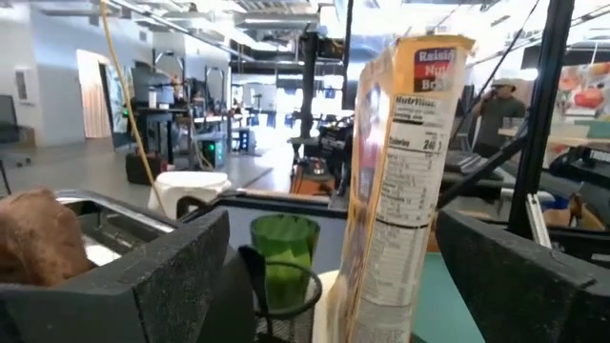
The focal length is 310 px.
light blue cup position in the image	can't see any light blue cup
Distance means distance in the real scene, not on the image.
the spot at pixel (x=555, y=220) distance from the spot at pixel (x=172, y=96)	441.9 cm
